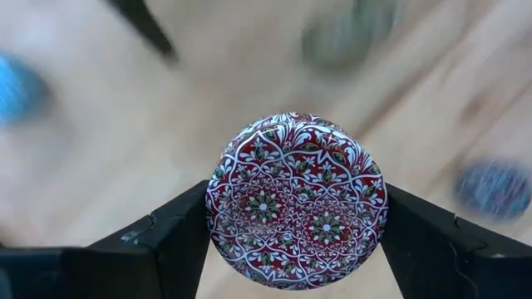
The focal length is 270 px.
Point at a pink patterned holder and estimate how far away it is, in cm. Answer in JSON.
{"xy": [296, 200], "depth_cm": 8.7}
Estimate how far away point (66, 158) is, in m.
0.263
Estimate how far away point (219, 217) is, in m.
0.089
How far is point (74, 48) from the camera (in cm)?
26.1
